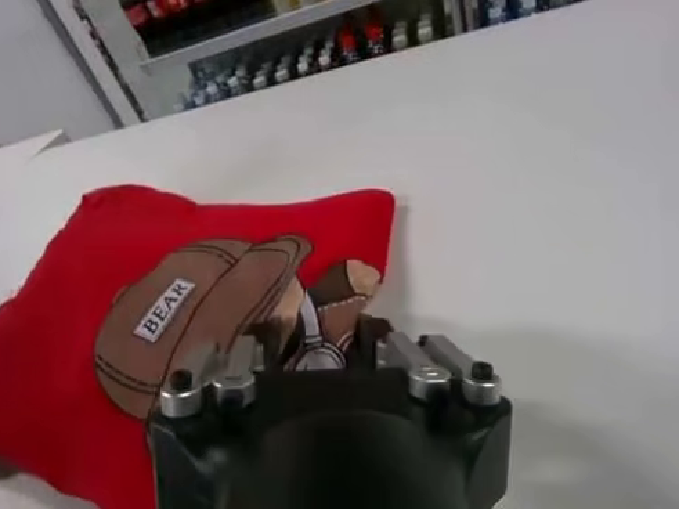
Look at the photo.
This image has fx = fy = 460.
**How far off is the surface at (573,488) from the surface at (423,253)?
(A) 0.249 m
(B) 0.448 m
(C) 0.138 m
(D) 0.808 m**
C

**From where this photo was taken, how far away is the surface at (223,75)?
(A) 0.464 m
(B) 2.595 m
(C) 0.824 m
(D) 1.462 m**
D

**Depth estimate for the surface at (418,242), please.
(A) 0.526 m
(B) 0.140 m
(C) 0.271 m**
C

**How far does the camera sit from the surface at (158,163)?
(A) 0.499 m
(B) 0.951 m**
A

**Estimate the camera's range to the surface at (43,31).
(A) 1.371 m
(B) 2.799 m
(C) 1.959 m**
C

